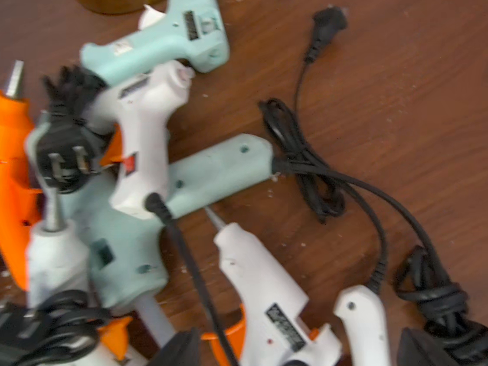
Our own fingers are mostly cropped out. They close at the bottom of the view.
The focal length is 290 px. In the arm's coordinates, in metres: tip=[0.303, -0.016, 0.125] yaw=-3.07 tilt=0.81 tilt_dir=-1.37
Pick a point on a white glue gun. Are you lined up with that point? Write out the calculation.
White glue gun: at (365, 353)
Spot straight below the gripper: (318, 320)
Offset right in the picture ≈ 0.029 m
Offset up in the picture ≈ -0.015 m
Picture right, in the arm's axes = (cos(yaw), sin(yaw)) = (cos(-3.07), sin(-3.07)) = (-0.997, -0.072)
Picture up, in the arm's axes = (-sin(yaw), cos(yaw)) = (0.072, -0.997)
Move = offset right × picture right + offset up × picture up = 0.029 × (-0.997, -0.072) + (-0.015) × (0.072, -0.997) = (-0.030, 0.013) m
Target = tip + move = (0.303, -0.016) + (-0.030, 0.013) = (0.273, -0.003) m
Distance to move = √((-0.030)² + 0.013²) = 0.033 m
Lined up (within 0.02 m)? 0.033 ≥ 0.02, so no
